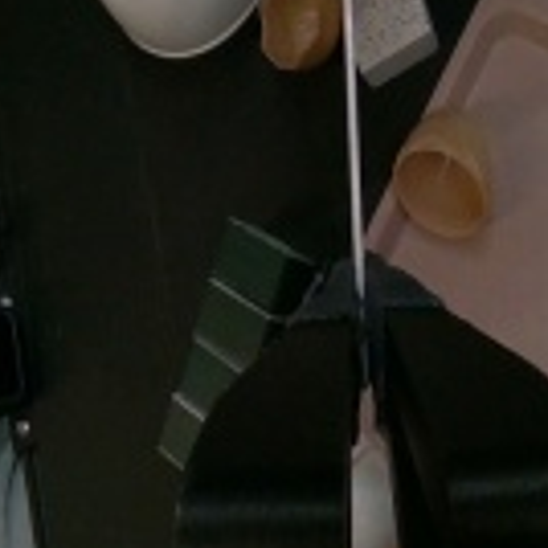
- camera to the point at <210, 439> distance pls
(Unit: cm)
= 8.2
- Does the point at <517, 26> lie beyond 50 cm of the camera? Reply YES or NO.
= NO
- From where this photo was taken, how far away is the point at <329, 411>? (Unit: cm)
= 8.7
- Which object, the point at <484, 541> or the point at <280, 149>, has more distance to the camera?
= point at <280, 149>
